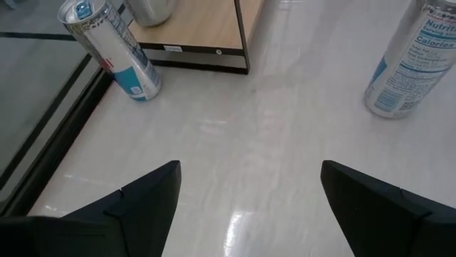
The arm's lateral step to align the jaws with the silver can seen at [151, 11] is 120 mm to the left.
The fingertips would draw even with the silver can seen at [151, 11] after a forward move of 258 mm.
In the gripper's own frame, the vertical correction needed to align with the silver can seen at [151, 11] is 102 mm up.
